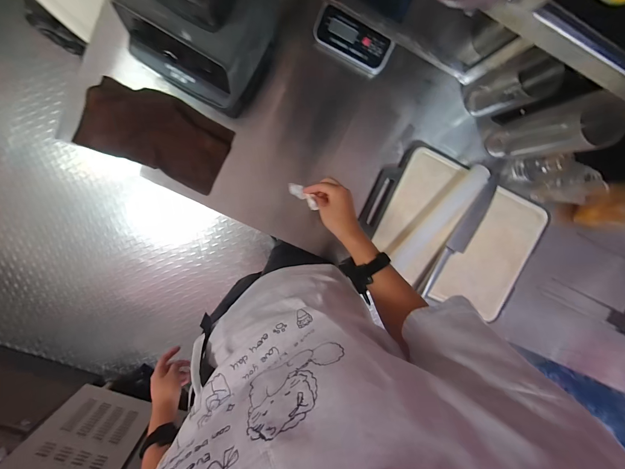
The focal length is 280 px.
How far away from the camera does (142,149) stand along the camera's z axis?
0.57 m

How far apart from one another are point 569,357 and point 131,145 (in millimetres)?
1172

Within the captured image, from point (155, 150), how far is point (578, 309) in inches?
43.24

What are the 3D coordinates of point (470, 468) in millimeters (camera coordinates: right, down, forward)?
(97, 145, 175)

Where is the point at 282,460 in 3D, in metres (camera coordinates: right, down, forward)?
(-0.022, 0.165, 0.205)

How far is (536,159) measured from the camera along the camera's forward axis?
2.044 ft

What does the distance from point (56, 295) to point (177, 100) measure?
137.4 centimetres

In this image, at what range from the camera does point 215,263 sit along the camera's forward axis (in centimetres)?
140.7

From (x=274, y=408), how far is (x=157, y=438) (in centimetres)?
37.2

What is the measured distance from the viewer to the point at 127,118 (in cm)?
56.0

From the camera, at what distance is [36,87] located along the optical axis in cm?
120.3

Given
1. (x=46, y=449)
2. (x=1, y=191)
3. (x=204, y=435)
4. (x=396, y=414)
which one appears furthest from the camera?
(x=1, y=191)

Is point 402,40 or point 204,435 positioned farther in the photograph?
point 402,40

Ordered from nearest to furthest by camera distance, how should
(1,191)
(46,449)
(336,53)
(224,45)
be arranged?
(224,45), (336,53), (46,449), (1,191)

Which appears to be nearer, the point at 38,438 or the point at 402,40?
the point at 402,40

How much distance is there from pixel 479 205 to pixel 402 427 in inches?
22.30

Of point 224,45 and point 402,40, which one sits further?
point 402,40

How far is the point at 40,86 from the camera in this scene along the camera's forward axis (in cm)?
120.9

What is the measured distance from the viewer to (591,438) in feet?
0.61

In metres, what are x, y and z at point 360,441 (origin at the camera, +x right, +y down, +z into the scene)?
(0.035, 0.149, 0.202)

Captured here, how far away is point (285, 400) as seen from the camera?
0.837 feet

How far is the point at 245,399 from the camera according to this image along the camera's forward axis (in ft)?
0.94

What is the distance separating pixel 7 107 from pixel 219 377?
1.66 m
